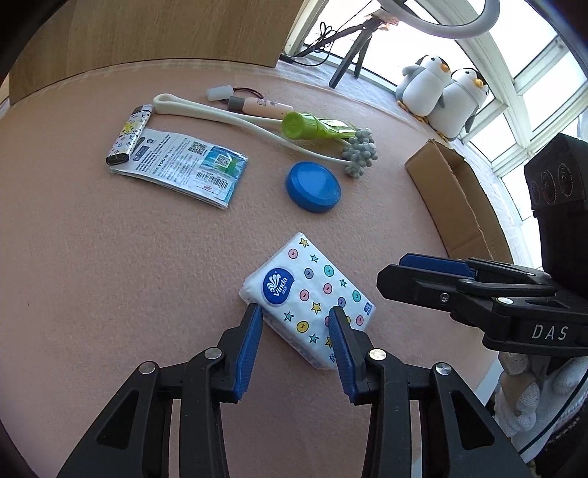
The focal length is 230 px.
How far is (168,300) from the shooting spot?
12.0cm

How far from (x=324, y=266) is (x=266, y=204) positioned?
7.1cm

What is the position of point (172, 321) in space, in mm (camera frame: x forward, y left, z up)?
(117, 73, -42)

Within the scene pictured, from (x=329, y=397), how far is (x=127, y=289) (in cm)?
15.2

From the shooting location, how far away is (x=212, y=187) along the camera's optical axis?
0.506 ft

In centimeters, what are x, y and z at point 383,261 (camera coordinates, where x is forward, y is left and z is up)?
(20.4, -8.4, -0.9)

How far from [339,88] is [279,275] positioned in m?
0.412

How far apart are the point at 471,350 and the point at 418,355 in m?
0.134

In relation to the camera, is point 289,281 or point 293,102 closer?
point 289,281

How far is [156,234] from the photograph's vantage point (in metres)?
0.131

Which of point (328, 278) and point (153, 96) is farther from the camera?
point (153, 96)

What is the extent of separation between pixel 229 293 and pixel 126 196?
107mm

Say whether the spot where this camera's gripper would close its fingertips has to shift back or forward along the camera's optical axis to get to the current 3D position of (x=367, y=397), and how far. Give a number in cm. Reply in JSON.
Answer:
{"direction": "back", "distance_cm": 6.6}

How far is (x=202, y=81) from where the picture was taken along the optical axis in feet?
0.695

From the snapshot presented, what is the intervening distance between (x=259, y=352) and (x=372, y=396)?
8.3 cm

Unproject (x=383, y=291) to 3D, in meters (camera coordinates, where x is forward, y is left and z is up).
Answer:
(0.119, -0.049, -0.022)

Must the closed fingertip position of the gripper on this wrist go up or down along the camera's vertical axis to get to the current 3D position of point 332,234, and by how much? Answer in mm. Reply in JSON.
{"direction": "up", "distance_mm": 49}

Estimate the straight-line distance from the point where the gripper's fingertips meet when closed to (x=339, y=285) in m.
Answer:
0.032

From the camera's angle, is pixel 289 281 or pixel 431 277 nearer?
pixel 431 277

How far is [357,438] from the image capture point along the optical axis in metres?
0.126

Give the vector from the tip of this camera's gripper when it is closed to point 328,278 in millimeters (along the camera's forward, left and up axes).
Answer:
(8, -21, 18)

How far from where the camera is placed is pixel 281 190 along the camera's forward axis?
0.612ft

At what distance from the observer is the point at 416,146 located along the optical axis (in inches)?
14.86

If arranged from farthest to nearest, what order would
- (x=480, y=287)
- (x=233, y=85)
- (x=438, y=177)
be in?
(x=438, y=177)
(x=233, y=85)
(x=480, y=287)

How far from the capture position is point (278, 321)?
12.1 cm

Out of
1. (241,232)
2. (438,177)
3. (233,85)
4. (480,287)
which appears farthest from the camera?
(438,177)

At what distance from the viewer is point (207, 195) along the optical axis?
150mm
